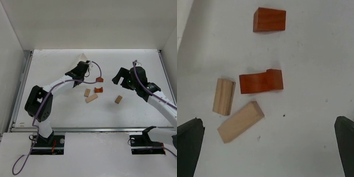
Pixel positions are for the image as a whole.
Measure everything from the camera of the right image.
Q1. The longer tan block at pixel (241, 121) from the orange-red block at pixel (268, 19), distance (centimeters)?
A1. approx. 16.5 centimeters

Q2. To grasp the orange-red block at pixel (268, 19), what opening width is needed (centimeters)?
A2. approx. 3.3 centimeters

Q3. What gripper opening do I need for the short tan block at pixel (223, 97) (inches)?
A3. approx. 1.2 inches

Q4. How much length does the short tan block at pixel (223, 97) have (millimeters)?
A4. approx. 61 millimeters

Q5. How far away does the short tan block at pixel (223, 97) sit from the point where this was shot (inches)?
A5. approx. 15.2 inches

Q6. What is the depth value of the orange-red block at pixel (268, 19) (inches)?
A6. approx. 13.3 inches

